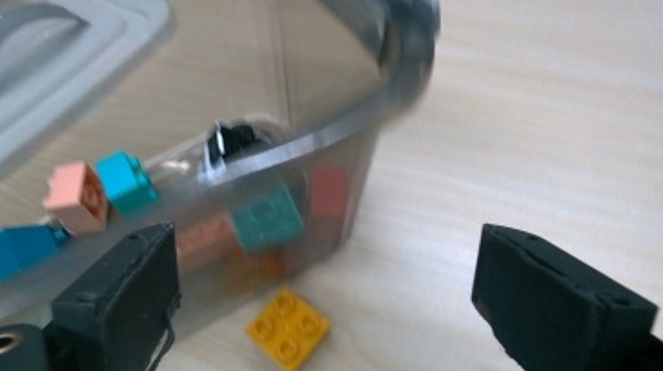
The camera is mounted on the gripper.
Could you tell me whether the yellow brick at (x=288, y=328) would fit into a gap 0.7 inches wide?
no
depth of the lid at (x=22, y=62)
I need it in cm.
34.7 centimetres
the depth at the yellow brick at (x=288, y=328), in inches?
7.8 inches
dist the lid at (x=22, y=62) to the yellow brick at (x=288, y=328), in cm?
33.9 centimetres
